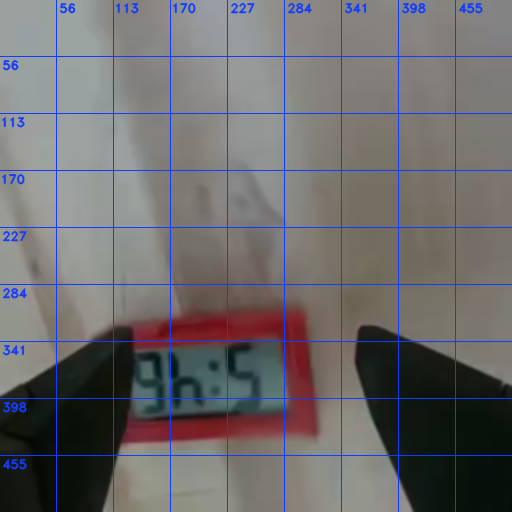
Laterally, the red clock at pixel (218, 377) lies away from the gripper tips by 5 mm left.
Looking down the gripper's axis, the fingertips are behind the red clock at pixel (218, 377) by 21 mm.
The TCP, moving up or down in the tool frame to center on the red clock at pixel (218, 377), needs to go 25 mm down.
